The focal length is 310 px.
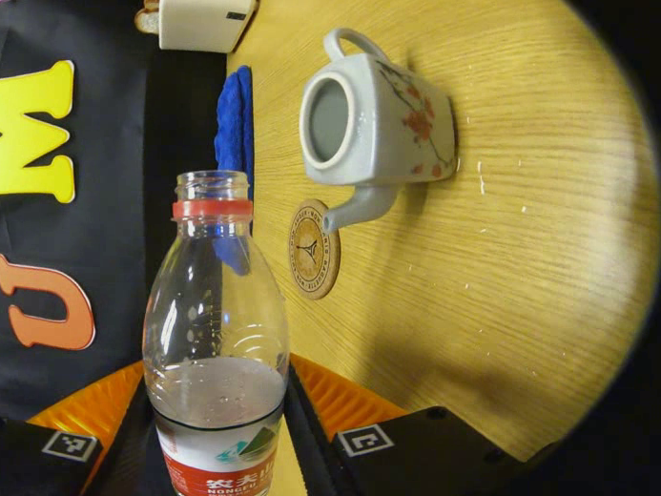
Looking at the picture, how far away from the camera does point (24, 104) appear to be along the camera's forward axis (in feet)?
0.945

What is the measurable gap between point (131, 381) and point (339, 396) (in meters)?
0.083

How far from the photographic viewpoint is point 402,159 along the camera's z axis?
0.297 feet

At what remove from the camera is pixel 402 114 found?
86mm

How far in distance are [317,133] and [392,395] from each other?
0.483 feet

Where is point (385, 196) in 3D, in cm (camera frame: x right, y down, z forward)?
(2.1, -2.0, 10.8)

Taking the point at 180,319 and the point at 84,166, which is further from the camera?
the point at 84,166

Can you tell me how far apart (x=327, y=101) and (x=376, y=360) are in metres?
0.146

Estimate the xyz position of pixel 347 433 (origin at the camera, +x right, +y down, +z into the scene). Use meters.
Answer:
(0.011, 0.060, 0.075)

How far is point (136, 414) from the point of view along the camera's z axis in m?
0.076

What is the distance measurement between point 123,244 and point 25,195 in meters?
0.248

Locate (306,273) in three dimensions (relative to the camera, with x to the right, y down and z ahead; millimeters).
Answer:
(-19, 23, 242)

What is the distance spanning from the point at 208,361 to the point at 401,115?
10.5 centimetres

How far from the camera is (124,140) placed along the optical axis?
0.419m

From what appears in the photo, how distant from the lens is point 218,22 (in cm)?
32.0

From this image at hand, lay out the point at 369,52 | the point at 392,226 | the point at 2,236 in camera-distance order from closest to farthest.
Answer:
the point at 369,52, the point at 392,226, the point at 2,236

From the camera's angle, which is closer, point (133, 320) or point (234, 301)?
point (234, 301)

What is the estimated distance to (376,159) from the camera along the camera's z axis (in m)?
0.085

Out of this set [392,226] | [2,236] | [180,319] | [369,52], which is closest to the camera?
[180,319]

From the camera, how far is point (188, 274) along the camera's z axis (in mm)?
85

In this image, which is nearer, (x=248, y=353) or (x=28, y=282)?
(x=248, y=353)

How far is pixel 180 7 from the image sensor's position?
258 millimetres

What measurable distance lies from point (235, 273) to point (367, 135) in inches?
2.43
